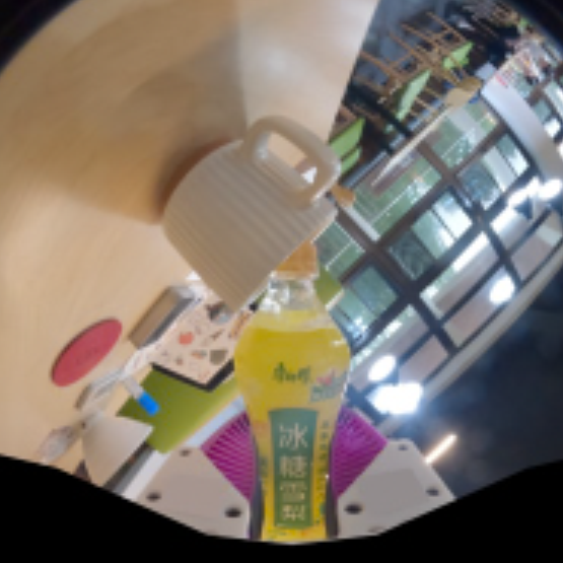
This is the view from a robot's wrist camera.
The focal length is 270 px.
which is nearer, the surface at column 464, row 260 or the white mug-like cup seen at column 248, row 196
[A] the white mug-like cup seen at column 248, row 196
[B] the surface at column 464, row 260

[A]

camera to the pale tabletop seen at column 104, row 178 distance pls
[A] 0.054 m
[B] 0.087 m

[B]

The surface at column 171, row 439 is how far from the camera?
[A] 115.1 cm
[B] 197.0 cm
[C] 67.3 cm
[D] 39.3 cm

[A]

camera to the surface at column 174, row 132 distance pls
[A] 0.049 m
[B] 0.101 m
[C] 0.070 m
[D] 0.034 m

[B]

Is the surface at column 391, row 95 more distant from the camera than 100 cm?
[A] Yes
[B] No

[A]

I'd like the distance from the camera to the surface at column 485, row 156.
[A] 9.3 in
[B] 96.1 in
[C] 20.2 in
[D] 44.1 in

[B]

